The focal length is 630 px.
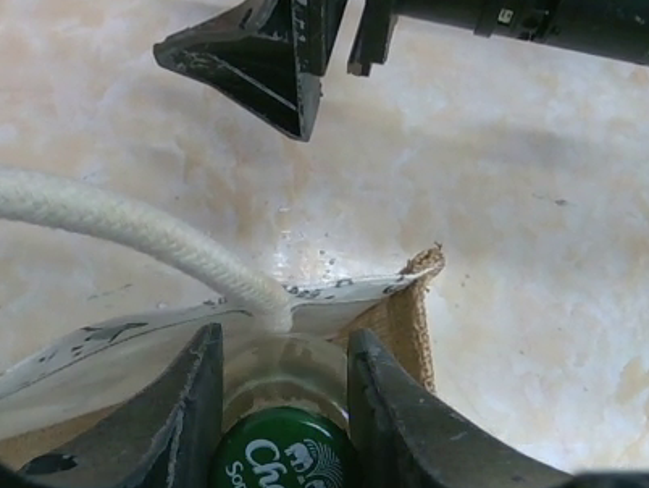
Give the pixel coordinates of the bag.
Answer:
(407,343)

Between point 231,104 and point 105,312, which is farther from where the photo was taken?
point 231,104

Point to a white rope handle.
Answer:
(2, 193)

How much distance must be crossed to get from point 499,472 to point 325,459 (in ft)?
0.149

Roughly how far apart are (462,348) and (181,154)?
188 millimetres

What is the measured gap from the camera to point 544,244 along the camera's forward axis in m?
0.369

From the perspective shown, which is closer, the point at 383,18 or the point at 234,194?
the point at 383,18

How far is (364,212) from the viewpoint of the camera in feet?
1.174

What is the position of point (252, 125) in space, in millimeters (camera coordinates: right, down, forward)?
(-42, -68, 362)

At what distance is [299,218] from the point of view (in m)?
0.351

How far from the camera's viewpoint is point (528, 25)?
237 mm

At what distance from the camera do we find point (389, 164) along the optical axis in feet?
1.208

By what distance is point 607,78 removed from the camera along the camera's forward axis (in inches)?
16.03

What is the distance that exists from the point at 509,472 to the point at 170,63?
0.251 meters

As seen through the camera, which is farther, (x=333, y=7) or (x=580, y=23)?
(x=580, y=23)

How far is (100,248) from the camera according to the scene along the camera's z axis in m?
0.330

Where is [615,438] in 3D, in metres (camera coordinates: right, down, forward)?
(0.156, 0.105, 0.343)

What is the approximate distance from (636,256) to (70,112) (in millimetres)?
335

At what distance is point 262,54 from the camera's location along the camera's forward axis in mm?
244
